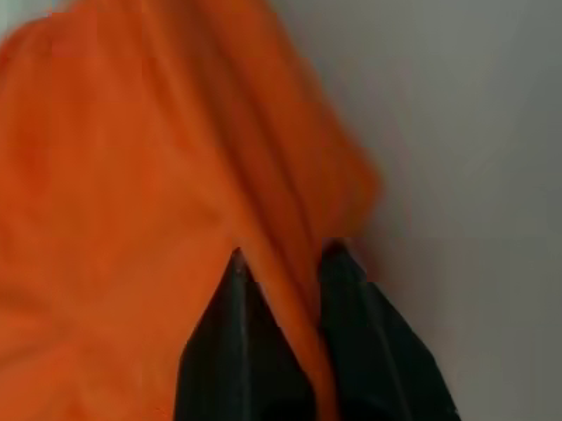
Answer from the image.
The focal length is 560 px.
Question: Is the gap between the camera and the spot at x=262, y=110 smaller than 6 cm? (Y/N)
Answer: N.

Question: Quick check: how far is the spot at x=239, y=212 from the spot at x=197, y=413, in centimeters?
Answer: They're about 2.7 cm apart.

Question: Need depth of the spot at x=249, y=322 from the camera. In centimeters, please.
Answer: Around 6.8 cm.

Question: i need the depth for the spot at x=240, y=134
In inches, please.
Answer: Approximately 3.3 in.

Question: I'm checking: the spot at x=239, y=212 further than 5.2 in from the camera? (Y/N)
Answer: N.

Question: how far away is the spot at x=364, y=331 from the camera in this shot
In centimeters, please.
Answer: Maybe 7.0 cm.

